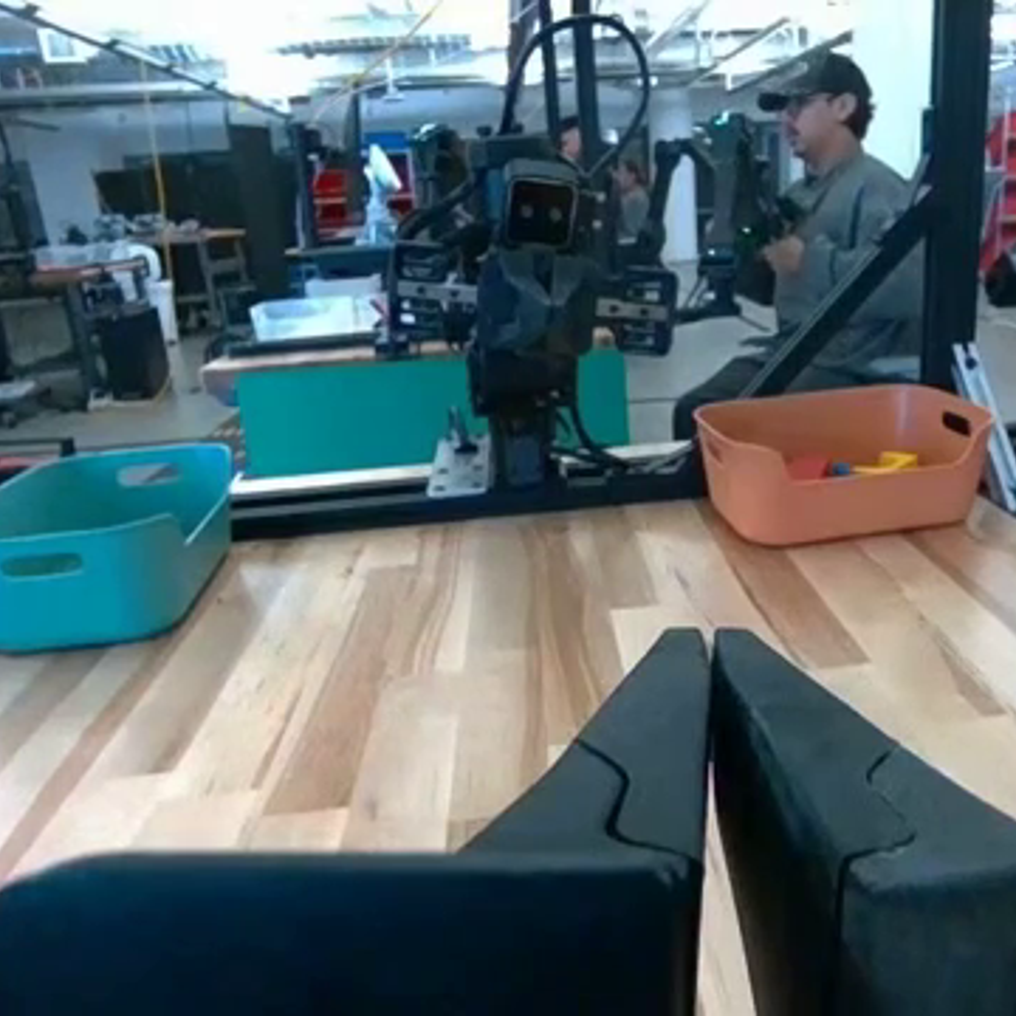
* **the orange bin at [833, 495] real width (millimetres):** 200
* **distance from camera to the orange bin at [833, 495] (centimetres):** 64
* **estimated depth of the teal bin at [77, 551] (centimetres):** 53
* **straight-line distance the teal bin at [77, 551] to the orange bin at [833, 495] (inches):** 19
